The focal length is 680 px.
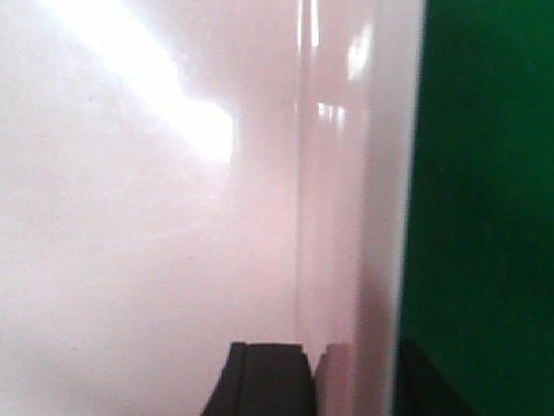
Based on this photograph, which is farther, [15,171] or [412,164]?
[412,164]

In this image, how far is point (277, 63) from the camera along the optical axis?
0.19 meters

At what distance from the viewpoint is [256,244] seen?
0.20m

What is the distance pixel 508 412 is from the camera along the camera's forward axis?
25.7cm

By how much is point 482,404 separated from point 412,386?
184 mm

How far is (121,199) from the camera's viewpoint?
19.6 centimetres

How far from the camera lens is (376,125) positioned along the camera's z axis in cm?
19.3

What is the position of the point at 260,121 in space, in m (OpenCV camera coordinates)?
(-0.005, -0.025, 0.192)

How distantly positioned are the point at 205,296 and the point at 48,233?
48 mm

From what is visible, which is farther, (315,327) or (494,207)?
(494,207)

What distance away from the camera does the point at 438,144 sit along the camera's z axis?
262 millimetres

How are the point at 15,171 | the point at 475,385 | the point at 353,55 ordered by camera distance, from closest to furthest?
the point at 353,55
the point at 15,171
the point at 475,385

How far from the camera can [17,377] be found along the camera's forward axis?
208 mm

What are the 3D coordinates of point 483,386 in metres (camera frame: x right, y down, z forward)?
(0.080, 0.069, 0.258)

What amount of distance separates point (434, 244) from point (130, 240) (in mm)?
120

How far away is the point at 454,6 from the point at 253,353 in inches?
7.89

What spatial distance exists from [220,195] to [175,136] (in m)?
0.02

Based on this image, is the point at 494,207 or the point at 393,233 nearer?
the point at 393,233

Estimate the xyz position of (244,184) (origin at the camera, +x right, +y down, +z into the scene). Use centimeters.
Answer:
(-0.9, -0.7, 19.5)

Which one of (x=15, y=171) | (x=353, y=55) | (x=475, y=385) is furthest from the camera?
(x=475, y=385)

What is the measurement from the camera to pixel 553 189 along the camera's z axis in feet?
0.85

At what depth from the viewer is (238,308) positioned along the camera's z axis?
8.14 inches
